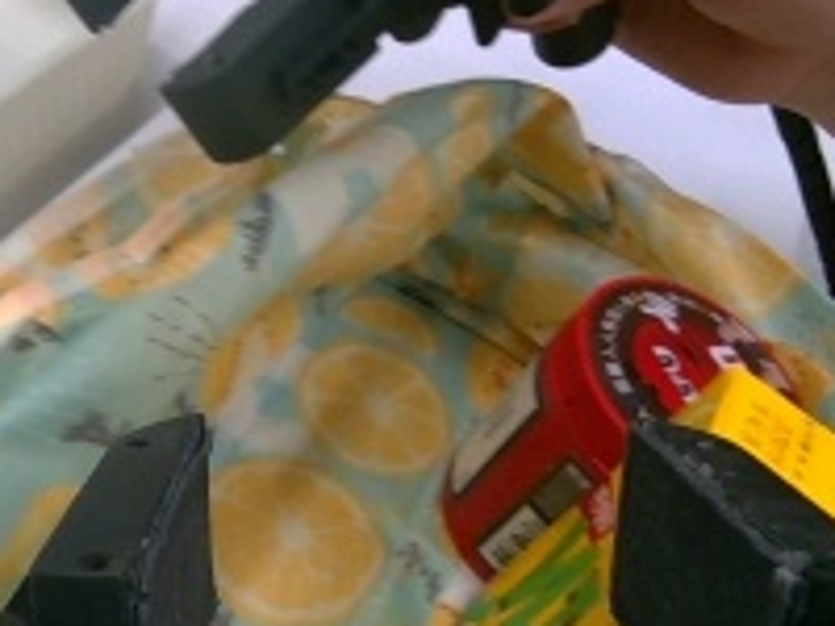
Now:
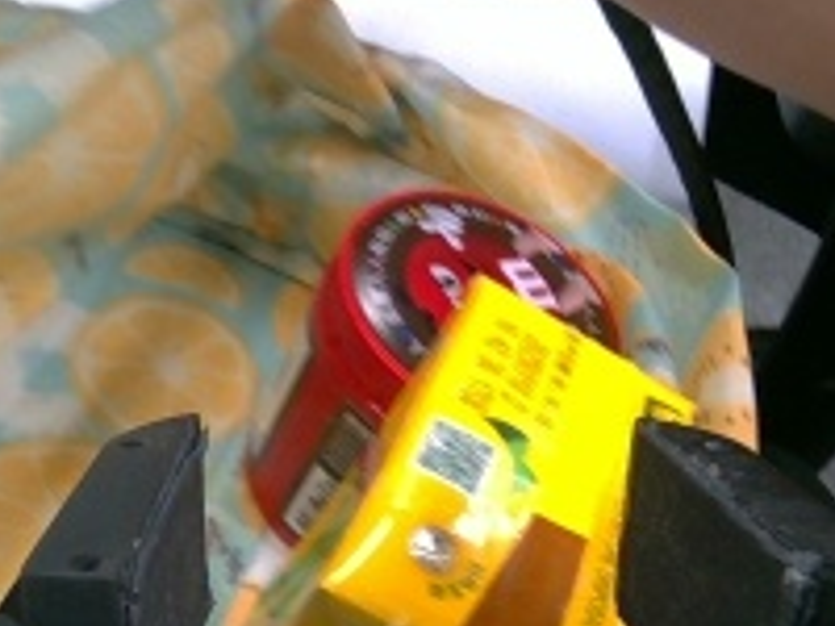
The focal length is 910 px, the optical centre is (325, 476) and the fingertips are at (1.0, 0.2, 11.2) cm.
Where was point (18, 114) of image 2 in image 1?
[356, 195]
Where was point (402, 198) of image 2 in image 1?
[625, 283]
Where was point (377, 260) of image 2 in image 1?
[609, 337]
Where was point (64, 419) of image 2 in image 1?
[292, 443]
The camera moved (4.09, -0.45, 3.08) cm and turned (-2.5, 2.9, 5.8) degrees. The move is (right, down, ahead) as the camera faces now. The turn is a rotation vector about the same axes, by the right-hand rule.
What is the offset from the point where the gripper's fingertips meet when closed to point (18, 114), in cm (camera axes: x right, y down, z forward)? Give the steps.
Same point in image 1: (356, 195)
Lens distortion: small
Without the rotation = (356, 195) rotated by (2.5, -2.9, -5.8) degrees = (279, 151)
Disparity in x = 279 − 18 = 261 px
Pixels from centre = 279 − 325 = -46 px
Depth = (focal length × move right − pixels from centre × move ahead) / disparity = (910 × 4.09 − (-46) × 3.08) / 261 = (3721.9 − (-141.68)) / 261 = 3863.58 / 261 = 14.8 cm
Right of the camera = (x − centre x) × depth / focal length = (18 − 325) × 14.8 / 910 = -5.0 cm
Down from the camera = (y − centre y) × depth / focal length = (114 − 476) × 14.8 / 910 = -5.9 cm
From the fingertips = (right, down, depth) − fingertips = (-5.0, -5.9, 14.8) − (1.0, 0.2, 11.2) = (-6.0, -6.1, 3.6) cm
Between the fingers? no
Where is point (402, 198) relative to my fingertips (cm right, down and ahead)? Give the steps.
Same point in image 1: (625, 283)
Lens distortion: small
Without the rotation = (625, 283) rotated by (2.5, -2.9, -5.8) degrees = (555, 217)
Disparity in x = 555 − 402 = 153 px
Pixels from centre = 555 − 325 = 230 px
Depth = (focal length × move right − pixels from centre × move ahead) / disparity = (910 × 4.09 − 230 × 3.08) / 153 = (3721.9 − 708.4) / 153 = 3013.5 / 153 = 19.7 cm
Right of the camera = (x − centre x) × depth / focal length = (402 − 325) × 19.7 / 910 = 1.7 cm
Down from the camera = (y − centre y) × depth / focal length = (198 − 476) × 19.7 / 910 = -6.0 cm
From the fingertips = (right, down, depth) − fingertips = (1.7, -6.0, 19.7) − (1.0, 0.2, 11.2) = (0.7, -6.2, 8.5) cm
Between the fingers? no
